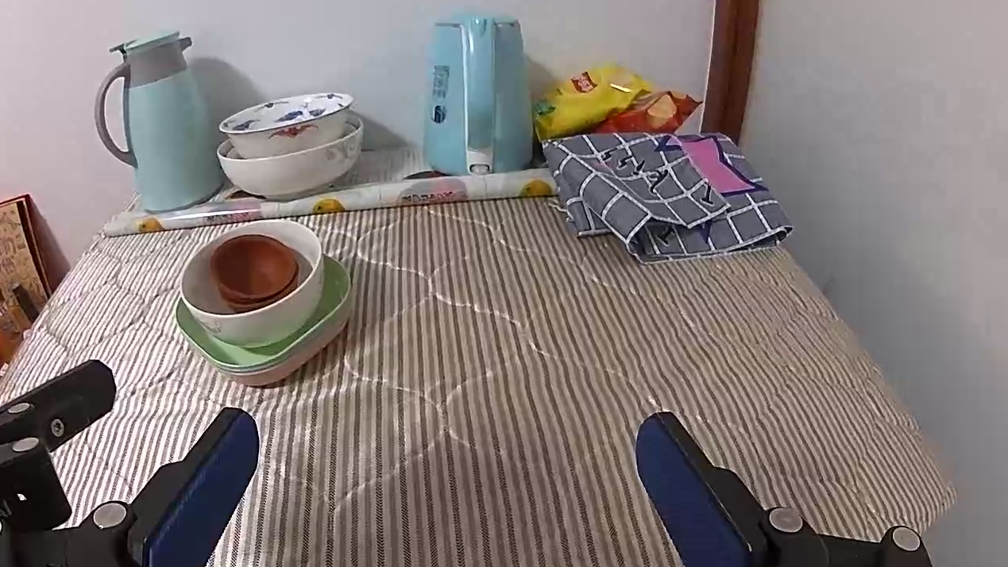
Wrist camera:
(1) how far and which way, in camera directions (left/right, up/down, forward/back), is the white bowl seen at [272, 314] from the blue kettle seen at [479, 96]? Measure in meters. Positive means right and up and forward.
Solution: (-0.158, -0.219, -0.159)
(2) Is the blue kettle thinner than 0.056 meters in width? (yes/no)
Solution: No
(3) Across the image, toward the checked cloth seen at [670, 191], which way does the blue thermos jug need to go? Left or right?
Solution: right
